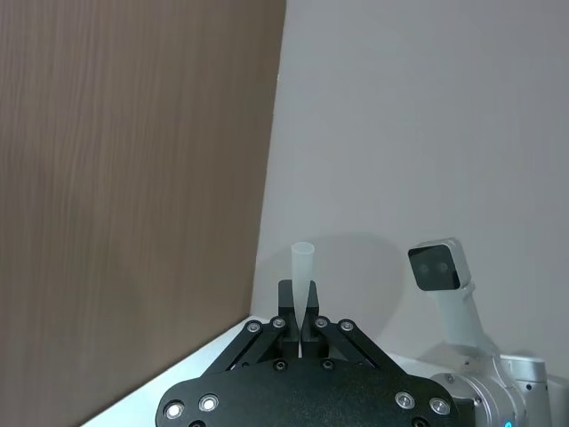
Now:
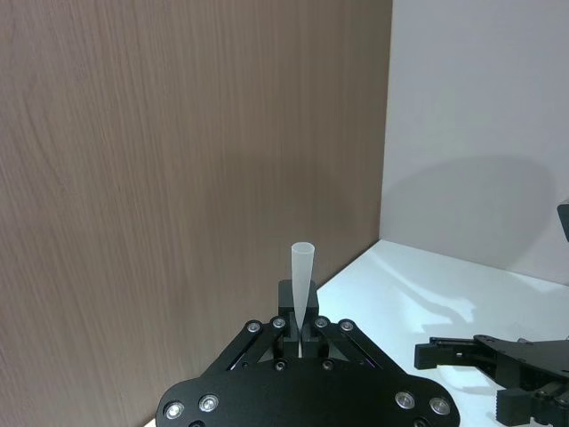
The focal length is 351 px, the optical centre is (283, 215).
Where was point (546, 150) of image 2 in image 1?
[397, 232]
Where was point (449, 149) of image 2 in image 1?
[319, 226]
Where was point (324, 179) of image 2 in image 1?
[194, 237]
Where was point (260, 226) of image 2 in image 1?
[109, 276]
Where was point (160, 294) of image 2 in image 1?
out of view
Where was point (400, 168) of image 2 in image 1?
[275, 241]
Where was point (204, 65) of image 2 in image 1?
[66, 74]
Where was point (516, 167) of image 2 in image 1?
[375, 246]
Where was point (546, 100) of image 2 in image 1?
[394, 189]
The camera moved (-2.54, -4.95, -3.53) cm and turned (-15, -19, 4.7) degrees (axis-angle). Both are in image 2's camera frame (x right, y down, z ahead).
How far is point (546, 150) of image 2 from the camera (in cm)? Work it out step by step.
In image 1: (397, 232)
Lens distortion: small
Corrected for the turn = (397, 232) rotated by (15, 19, -4.7) degrees = (551, 115)
Disparity in y = 115 - 150 = -35 px
Pixels from centre = 115 - 215 = -100 px
Depth = (focal length · move down - pixels from centre · move ahead) / disparity = (351 · (-4.95) - (-100) · (-3.53)) / (-35) = (-1737.45 - 353) / (-35) = -2090.45 / (-35) = 59.7 cm
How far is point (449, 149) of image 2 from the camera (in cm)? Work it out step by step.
In image 1: (319, 226)
Lens distortion: small
Corrected for the turn = (319, 226) rotated by (15, 19, -4.7) degrees = (446, 120)
Disparity in y = 120 - 149 = -29 px
Pixels from centre = 120 - 215 = -95 px
Depth = (focal length · move down - pixels from centre · move ahead) / disparity = (351 · (-4.95) - (-95) · (-3.53)) / (-29) = (-1737.45 - 335.35) / (-29) = -2072.8 / (-29) = 71.5 cm
